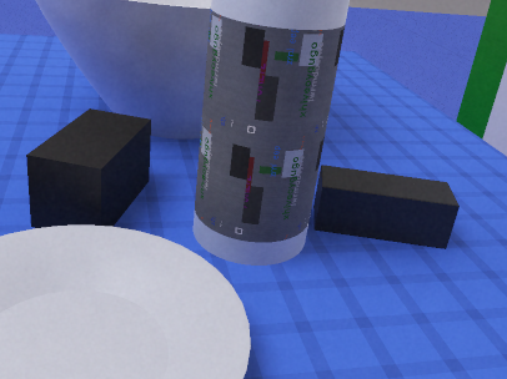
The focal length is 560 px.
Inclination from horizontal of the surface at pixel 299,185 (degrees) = 90
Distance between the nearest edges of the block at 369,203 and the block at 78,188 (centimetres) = 11.1
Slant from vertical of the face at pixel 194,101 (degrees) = 34
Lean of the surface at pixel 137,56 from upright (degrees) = 30
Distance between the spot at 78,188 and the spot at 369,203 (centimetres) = 16.6
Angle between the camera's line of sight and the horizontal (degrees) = 28
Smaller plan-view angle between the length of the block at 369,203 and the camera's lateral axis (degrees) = 5
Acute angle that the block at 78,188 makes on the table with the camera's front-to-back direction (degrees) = 7
